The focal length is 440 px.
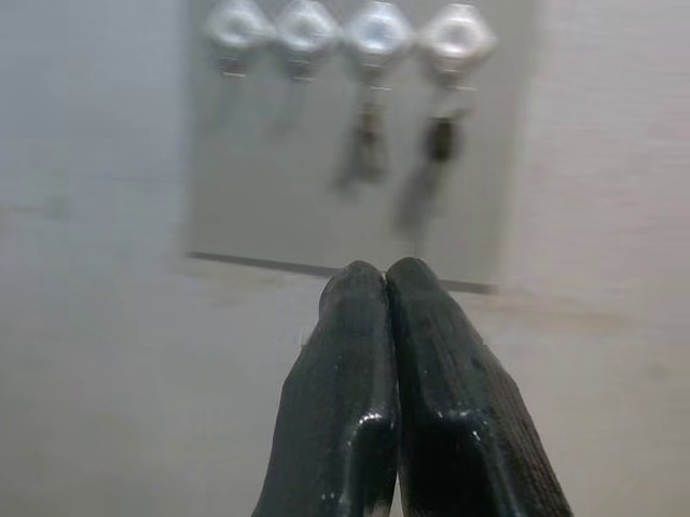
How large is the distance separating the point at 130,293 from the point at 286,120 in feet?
0.788

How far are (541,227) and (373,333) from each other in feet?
1.127

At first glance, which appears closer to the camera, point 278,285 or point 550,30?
point 550,30

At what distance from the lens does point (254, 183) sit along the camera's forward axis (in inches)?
15.73

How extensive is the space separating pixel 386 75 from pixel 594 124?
6.72 inches

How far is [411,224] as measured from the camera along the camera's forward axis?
37.9 cm

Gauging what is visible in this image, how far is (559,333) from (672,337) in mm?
93

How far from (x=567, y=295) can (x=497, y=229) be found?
86 millimetres

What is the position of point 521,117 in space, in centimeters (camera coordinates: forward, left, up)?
(35.0, -14.2, 10.9)

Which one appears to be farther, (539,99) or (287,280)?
(287,280)

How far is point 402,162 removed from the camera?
0.369 meters

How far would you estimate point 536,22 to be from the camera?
334 millimetres

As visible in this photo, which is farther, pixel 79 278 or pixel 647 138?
pixel 79 278

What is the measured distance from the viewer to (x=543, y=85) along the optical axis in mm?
344

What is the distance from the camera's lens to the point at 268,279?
0.420 metres

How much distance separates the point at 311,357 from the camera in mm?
66

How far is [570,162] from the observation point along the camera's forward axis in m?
0.356

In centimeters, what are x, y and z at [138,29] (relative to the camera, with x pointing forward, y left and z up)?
(39.1, 18.3, 20.0)

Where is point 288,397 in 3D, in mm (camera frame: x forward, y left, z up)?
(62, 8, -21)

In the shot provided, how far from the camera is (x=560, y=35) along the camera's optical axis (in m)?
0.336

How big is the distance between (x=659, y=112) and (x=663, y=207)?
75mm
